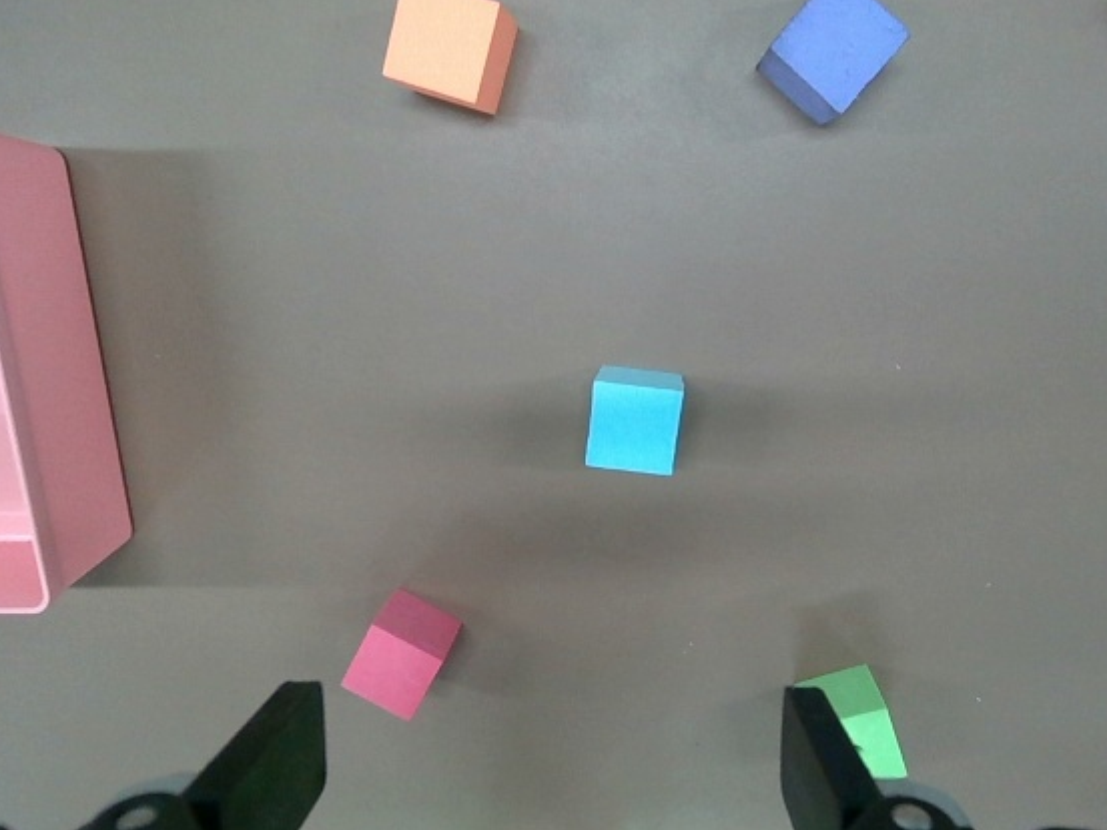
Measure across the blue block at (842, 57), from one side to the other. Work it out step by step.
True size ≈ 5.7 cm
Edge pixels: (795, 16), (870, 81)
Size in the image = √((870 - 795)² + (81 - 16)²) = 99 px
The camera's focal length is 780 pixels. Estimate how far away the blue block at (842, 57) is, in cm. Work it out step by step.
Distance = focal length · true size / size in the image = 780 · 5.7 / 99 = 44.9 cm
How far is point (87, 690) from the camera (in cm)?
65.7
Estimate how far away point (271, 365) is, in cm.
58.1
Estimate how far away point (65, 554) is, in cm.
53.7
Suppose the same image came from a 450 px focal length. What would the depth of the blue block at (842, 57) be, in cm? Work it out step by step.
Distance = focal length · true size / size in the image = 450 · 5.7 / 99 = 25.9 cm
